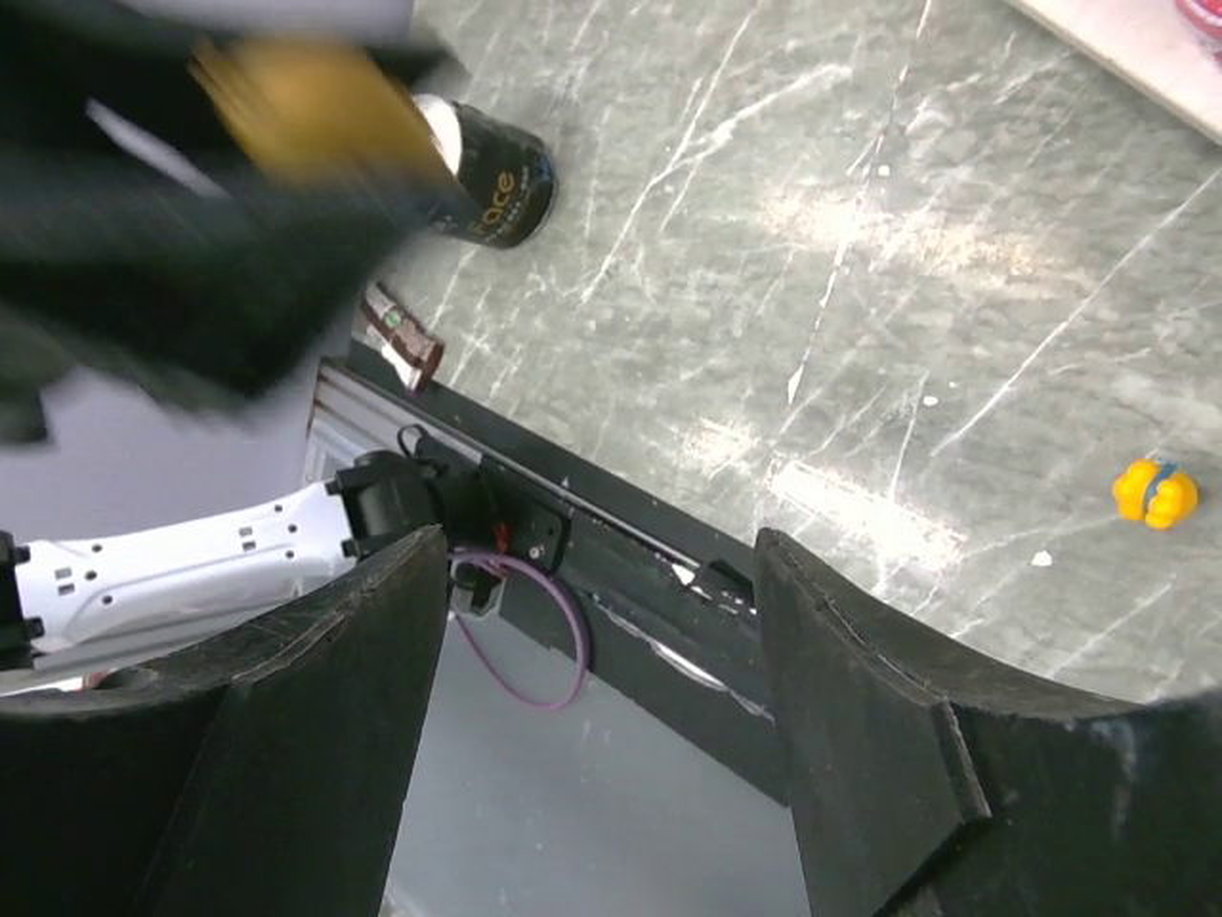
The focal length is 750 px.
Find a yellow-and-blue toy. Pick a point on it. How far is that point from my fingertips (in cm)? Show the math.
Where the fingertips would meet: pixel (598, 547), depth ≈ 14.9 cm
Yellow-and-blue toy: pixel (1156, 495), depth ≈ 33.7 cm
Ahead = object depth - fingertip depth = 33.7 - 14.9 = 18.8 cm
Right of the fingertips ≈ 24.6 cm
Down from the fingertips ≈ 0.0 cm
Straight-line distance = sqrt(ahead^2 + right^2 + down^2) = sqrt(18.8^2 + 24.6^2 + 0.0^2) = 31.0 cm
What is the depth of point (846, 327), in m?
0.47
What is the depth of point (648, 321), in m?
0.57
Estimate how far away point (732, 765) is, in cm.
53.1
